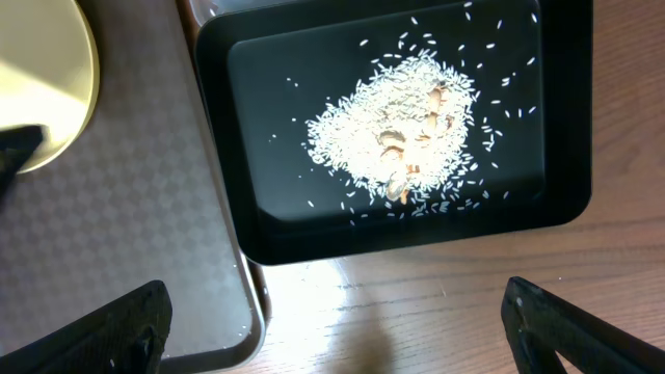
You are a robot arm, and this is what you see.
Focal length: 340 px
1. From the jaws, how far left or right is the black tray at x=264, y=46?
53 mm left
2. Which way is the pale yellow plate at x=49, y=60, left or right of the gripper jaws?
left
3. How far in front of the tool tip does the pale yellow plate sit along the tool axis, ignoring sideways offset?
approximately 218 mm
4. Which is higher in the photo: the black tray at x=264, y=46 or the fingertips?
the black tray at x=264, y=46
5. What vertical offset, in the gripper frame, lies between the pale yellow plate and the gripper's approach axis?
51 mm up
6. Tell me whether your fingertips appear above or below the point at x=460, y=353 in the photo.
above
